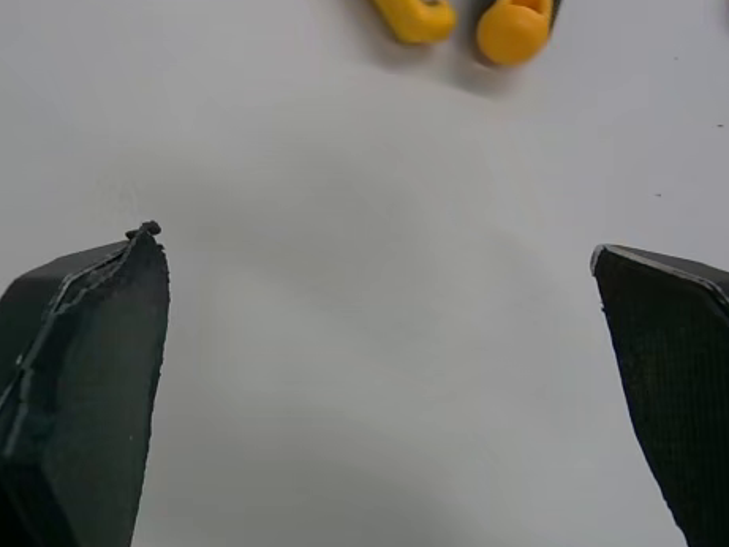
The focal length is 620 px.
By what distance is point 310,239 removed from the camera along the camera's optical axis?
152 mm

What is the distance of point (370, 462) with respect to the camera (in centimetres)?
12.3

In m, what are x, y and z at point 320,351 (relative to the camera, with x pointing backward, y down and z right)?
(-0.137, 0.017, -0.010)

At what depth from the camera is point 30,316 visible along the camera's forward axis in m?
0.063

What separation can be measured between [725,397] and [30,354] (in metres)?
0.072

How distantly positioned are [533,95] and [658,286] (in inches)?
4.63

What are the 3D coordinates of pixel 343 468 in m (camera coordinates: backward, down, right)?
(-0.122, 0.039, -0.004)

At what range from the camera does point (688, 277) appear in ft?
0.247

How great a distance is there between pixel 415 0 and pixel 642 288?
0.128 m

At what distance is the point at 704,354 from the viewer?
0.071 meters

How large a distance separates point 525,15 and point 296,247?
94mm

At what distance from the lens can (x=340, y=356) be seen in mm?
138

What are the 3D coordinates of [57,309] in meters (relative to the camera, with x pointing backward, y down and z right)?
(-0.064, 0.004, -0.032)

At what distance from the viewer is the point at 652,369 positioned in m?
0.082

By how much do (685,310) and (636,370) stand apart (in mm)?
15

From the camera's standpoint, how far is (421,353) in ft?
0.457

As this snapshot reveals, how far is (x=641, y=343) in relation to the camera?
86 mm
